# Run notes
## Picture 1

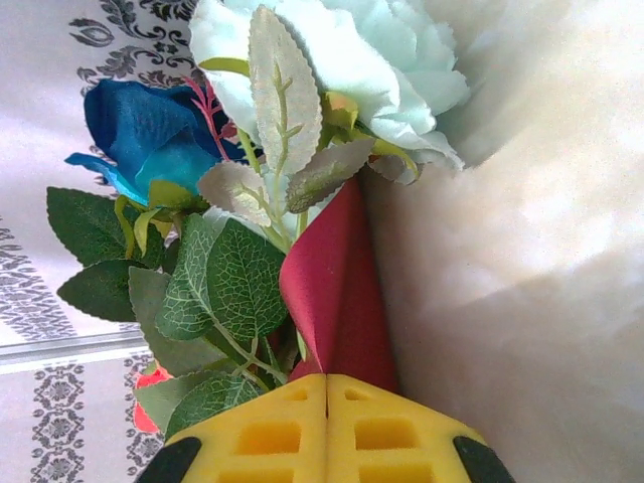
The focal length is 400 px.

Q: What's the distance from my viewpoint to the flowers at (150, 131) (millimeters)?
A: It's roughly 135 mm from the lens.
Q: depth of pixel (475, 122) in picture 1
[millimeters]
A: Depth: 108 mm.
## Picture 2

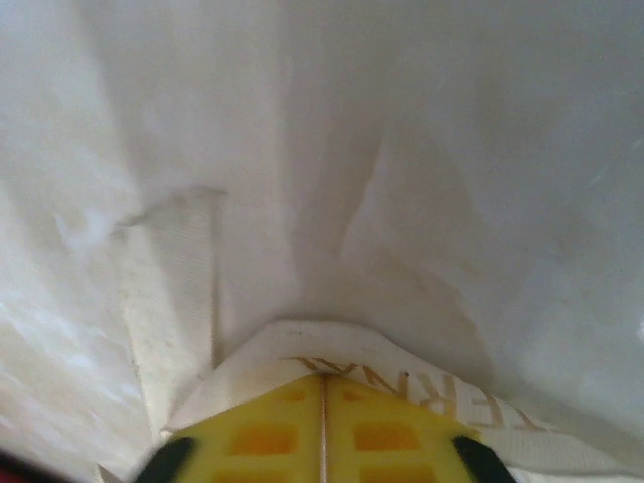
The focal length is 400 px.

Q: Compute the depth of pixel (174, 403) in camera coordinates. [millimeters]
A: Estimated at 123 mm.
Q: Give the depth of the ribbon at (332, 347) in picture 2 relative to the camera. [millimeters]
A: The depth is 82 mm.
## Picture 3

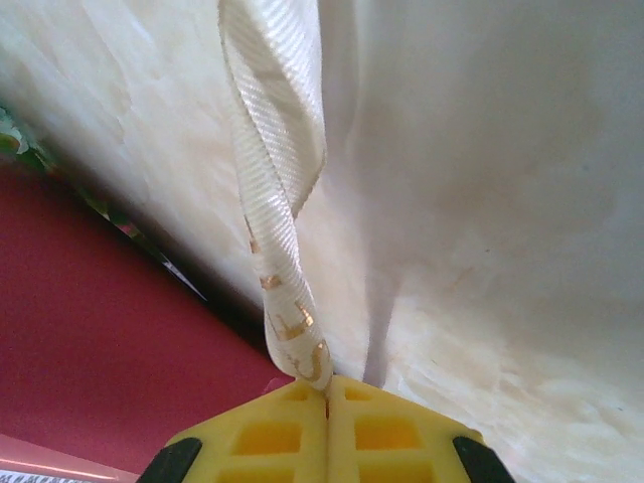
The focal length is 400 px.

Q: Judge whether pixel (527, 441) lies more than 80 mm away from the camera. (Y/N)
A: Y
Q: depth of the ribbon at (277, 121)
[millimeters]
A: 59 mm.
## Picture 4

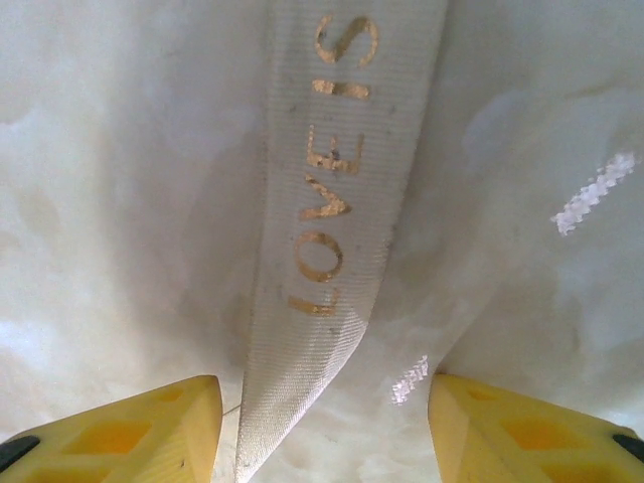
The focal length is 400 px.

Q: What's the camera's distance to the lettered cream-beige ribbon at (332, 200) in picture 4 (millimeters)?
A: Somewhere near 71 mm.
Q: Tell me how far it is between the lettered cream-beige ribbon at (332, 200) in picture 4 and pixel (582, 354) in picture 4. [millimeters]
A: It's about 62 mm.
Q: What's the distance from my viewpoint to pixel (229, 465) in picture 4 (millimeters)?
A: 120 mm.
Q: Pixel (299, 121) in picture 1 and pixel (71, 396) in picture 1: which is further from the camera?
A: Pixel (71, 396) in picture 1 is deeper.
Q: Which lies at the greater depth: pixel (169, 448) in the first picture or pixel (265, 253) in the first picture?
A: I think pixel (265, 253) in the first picture.
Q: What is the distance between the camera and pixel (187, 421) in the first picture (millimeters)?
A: Its depth is about 128 mm.
